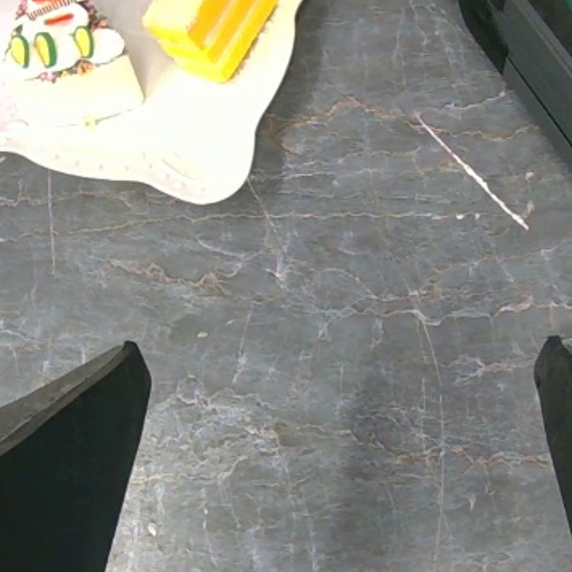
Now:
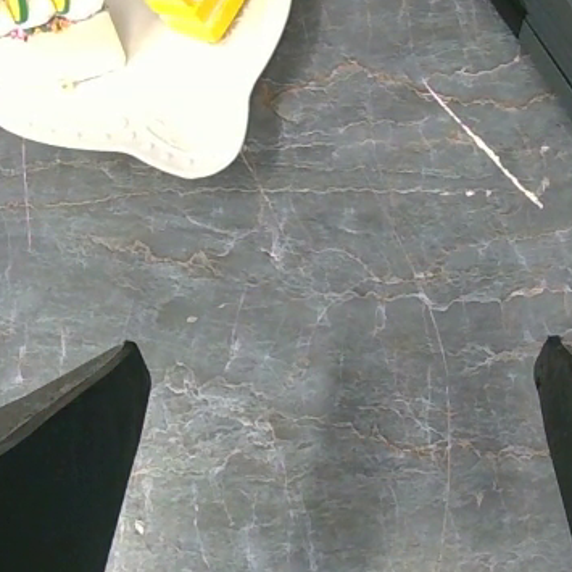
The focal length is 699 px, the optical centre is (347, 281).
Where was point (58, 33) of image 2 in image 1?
[83, 75]
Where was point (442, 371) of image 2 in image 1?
[435, 381]
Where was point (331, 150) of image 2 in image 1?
[331, 179]
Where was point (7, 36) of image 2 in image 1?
[37, 78]
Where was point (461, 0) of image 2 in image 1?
[450, 41]
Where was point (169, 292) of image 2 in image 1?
[182, 310]
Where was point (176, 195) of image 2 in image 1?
[188, 221]
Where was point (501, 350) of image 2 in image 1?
[491, 362]
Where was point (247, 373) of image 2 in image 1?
[253, 384]
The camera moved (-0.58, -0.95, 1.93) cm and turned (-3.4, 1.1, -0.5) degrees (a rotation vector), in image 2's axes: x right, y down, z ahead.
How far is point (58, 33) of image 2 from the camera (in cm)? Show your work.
In image 1: (83, 75)
Lens distortion: small
With the camera's turn undone = (83, 75) rotated by (3.4, -1.1, 0.5) degrees = (64, 25)
Parallax in y = 25 - 33 = -8 px, too small to triangulate
Estimated depth ≈ 24.4 cm
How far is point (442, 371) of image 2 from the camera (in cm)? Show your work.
In image 1: (435, 381)
Lens distortion: small
With the camera's turn undone = (435, 381) rotated by (3.4, -1.1, 0.5) degrees = (420, 340)
Parallax in y = 340 - 371 = -31 px
Pixels from centre = 340 - 281 = 59 px
Depth = (focal length × move down - pixels from centre × move ahead) / parallax = (699 × (-0.95) - 59 × 1.93) / (-31) = (-664.05 - 113.87) / (-31) = -777.92 / (-31) = 25.1 cm
